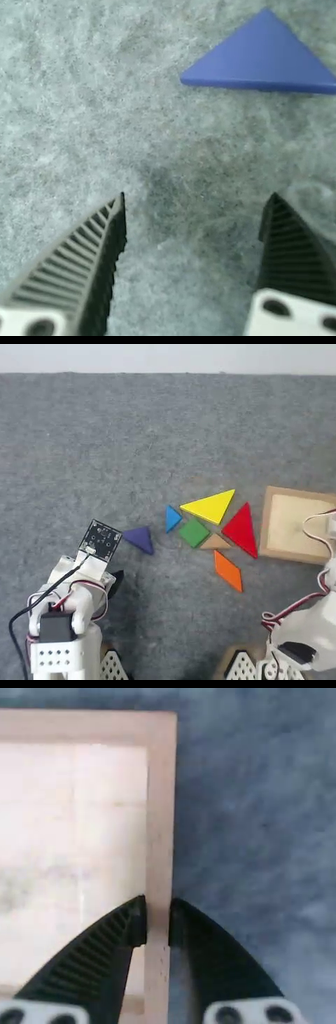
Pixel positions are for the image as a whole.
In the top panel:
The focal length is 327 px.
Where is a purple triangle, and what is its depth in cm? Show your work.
Pixel: (262, 56)
Endpoints: (260, 90), (266, 8)
Apparent span = √((266 − 260)² + (90 − 8)²) = 82 px
Actual span ≈ 3.3 cm
Depth = focal length × actual span / apparent span = 327 × 3.3 / 82 = 13.2 cm
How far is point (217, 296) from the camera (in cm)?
13.1
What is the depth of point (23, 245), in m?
0.162
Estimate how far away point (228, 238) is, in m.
0.133
